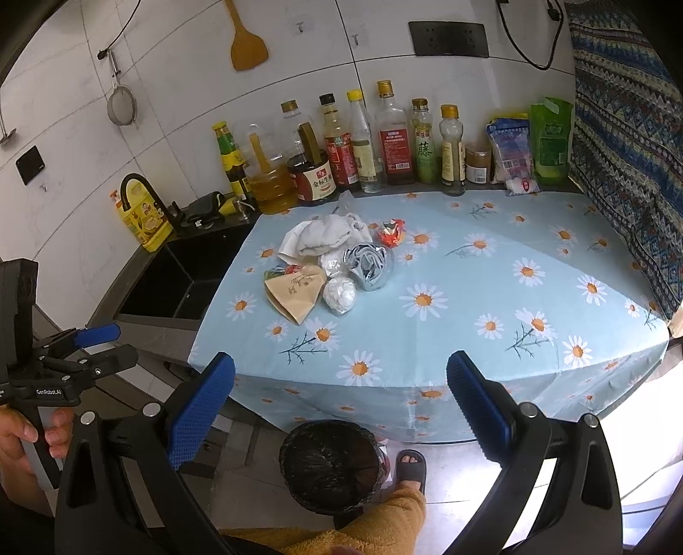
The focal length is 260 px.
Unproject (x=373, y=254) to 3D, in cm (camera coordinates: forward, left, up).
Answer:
(34.0, -4.6, 3.8)

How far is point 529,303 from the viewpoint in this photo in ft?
0.990

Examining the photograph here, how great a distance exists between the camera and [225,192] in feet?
2.426

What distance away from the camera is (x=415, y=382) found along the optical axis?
284 millimetres

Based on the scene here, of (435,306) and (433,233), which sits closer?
(435,306)

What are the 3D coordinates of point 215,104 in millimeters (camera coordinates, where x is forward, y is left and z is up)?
(518, 325, 472)

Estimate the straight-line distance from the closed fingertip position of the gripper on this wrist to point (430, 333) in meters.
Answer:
0.227

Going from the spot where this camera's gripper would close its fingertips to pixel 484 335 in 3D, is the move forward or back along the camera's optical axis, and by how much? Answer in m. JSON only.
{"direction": "forward", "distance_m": 0.166}

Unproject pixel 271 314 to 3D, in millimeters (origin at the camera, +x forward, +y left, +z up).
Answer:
(409, 107, -51)

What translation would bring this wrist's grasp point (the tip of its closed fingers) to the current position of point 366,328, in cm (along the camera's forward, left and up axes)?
(22.2, -3.6, -2.5)

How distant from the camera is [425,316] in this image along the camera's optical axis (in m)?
0.339

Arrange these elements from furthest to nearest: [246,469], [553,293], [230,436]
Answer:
[230,436], [246,469], [553,293]

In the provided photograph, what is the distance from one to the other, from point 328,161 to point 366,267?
34.6cm

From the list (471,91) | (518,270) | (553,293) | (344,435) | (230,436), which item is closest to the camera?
(553,293)

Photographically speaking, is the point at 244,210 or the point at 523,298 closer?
the point at 523,298

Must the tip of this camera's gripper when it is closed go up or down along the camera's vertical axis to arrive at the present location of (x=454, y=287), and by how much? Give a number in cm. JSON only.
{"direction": "up", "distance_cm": 3.0}

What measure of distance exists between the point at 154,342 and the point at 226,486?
962 millimetres

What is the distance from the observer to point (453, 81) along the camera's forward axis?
16.13 inches

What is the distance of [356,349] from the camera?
1.095ft

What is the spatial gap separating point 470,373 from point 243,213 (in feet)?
2.233

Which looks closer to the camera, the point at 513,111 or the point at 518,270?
the point at 518,270

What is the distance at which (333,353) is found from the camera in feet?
1.108

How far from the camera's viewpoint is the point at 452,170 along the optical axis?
468 mm

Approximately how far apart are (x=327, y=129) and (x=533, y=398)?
648 mm

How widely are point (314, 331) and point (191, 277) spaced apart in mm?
691

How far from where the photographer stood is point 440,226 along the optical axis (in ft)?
1.492

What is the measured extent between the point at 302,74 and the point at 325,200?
12.65 inches
